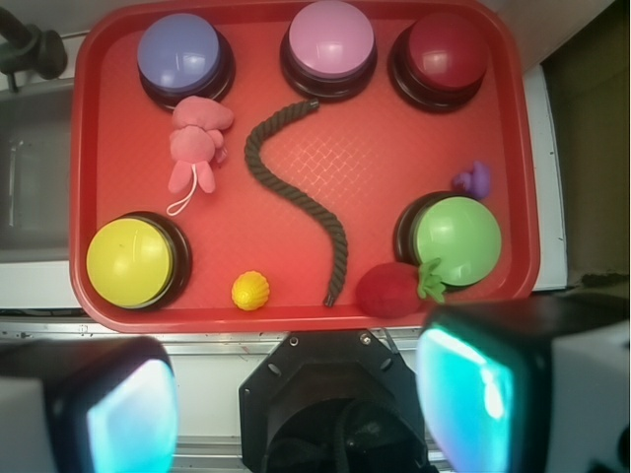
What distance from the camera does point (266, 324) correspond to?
0.28 m

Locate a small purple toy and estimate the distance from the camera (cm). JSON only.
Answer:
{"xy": [472, 178], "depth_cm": 26.8}

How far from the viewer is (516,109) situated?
0.931 feet

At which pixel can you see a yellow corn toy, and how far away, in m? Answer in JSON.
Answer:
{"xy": [250, 292], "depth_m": 0.255}

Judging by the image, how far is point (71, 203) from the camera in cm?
27.5

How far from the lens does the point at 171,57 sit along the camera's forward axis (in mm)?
258

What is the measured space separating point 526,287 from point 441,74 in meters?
0.20

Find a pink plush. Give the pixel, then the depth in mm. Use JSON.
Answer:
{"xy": [196, 142], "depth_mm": 256}

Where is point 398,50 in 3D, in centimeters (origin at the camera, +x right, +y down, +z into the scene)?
(8.7, -16.8, 27.8)

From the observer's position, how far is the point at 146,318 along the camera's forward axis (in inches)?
10.91

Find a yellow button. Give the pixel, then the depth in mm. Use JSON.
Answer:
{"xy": [127, 261], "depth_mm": 250}

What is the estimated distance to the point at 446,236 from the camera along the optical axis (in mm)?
250

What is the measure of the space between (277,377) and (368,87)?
0.884ft

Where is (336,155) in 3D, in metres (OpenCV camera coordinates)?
(0.033, -0.077, 0.291)

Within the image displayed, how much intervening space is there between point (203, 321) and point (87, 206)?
147mm

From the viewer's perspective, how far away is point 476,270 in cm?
25.3

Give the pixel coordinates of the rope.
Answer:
[295,192]

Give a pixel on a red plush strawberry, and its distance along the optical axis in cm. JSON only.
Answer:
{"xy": [389, 292], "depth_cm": 24.4}

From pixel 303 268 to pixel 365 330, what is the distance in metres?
0.07

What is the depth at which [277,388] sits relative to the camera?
10.55 inches
